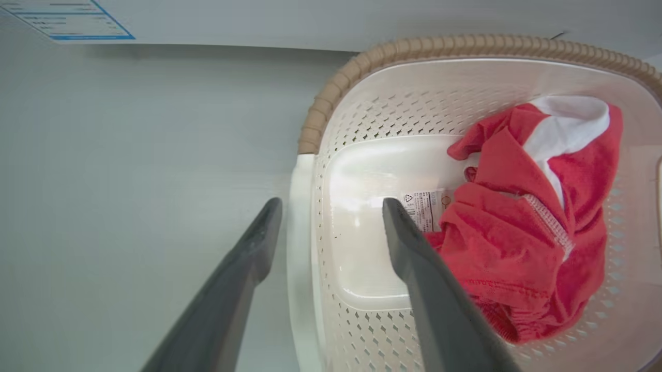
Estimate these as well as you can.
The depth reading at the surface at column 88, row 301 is 220 mm.
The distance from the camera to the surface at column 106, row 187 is 232 mm.
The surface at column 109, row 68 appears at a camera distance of 231 mm.
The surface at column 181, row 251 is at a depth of 241 mm.
